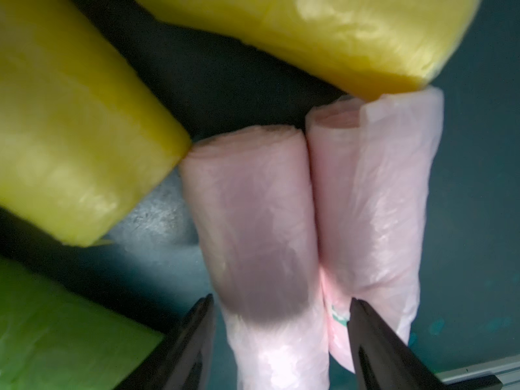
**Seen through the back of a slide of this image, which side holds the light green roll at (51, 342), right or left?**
right

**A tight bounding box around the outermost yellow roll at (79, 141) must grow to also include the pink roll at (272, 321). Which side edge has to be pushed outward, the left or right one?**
right

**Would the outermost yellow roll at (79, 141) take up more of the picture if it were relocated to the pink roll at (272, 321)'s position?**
no

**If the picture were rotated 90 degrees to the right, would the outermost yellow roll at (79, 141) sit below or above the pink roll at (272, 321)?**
above

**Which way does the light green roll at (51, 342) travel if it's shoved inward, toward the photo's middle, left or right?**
right

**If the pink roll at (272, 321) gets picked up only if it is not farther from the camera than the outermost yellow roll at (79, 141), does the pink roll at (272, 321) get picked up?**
no

